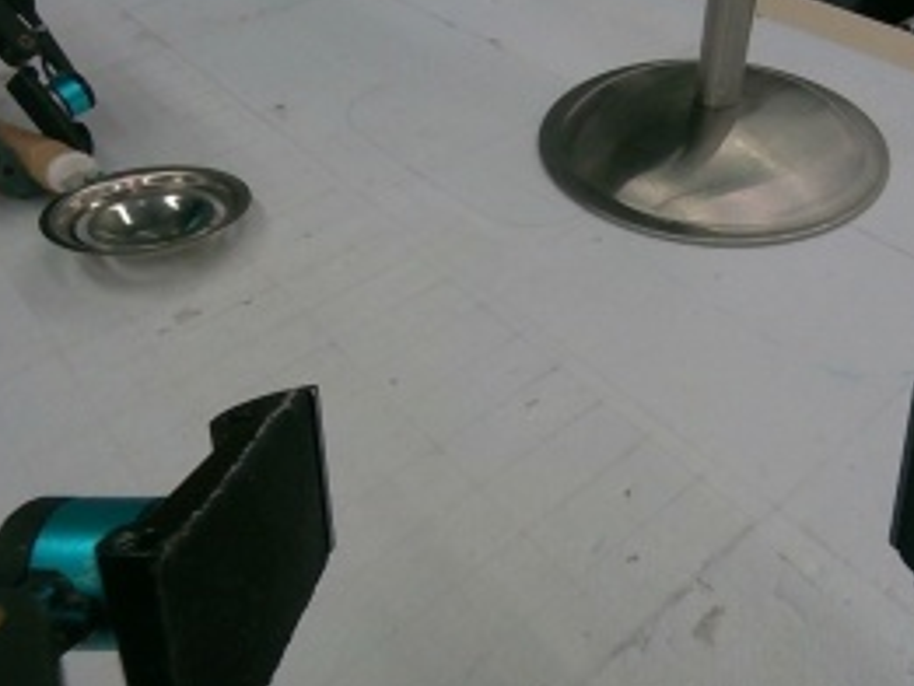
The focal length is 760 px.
<question>How much distance separates the camera from the round slotted bowl at (145,208)? A rough figure will do.</question>
<answer>About 0.29 metres.</answer>
<question>how big is the round slotted bowl at (145,208) lengthwise
A rough figure will do.</question>
<answer>About 0.08 metres.</answer>
